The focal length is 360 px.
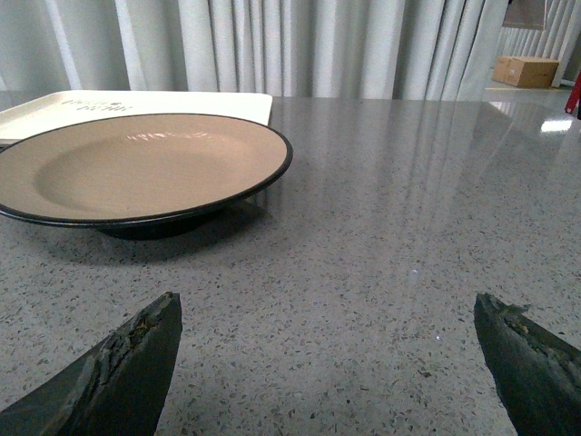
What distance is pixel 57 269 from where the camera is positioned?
230 millimetres

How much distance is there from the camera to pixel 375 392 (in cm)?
16.0

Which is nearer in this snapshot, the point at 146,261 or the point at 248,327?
the point at 248,327

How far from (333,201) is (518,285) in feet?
0.507

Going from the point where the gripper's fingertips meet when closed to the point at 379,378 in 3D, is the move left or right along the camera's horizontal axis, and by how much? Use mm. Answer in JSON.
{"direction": "right", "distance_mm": 33}

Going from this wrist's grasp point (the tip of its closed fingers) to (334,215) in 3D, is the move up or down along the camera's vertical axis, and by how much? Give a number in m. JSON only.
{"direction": "up", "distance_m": 0.028}

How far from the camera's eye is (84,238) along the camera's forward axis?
0.261 metres

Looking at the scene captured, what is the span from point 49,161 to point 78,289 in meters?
0.128

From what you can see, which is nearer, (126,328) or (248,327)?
(126,328)

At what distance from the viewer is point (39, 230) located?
27.0 cm

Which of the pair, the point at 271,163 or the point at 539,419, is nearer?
the point at 539,419

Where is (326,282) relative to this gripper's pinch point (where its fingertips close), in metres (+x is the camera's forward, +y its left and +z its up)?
(0.124, -0.014, -0.014)

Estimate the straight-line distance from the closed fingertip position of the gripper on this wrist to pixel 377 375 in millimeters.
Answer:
89

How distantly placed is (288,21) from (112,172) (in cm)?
46.7

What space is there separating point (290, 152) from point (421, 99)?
52.0 cm

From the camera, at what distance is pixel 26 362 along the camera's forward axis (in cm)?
16.9

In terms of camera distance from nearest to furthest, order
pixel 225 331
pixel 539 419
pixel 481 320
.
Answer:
pixel 539 419 → pixel 481 320 → pixel 225 331

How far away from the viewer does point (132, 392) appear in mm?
75

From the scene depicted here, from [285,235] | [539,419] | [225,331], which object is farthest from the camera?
[285,235]

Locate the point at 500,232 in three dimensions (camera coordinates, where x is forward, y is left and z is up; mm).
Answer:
(280, -164, -8)

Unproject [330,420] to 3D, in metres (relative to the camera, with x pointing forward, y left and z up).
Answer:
(0.149, -0.017, -0.082)

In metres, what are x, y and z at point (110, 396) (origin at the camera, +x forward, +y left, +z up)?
(0.068, 0.034, -0.033)

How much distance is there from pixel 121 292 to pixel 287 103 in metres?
0.511

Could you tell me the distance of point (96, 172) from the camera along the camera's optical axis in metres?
0.300

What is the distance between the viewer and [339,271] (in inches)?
9.20

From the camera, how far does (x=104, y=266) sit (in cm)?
23.3

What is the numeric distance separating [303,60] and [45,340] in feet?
2.099
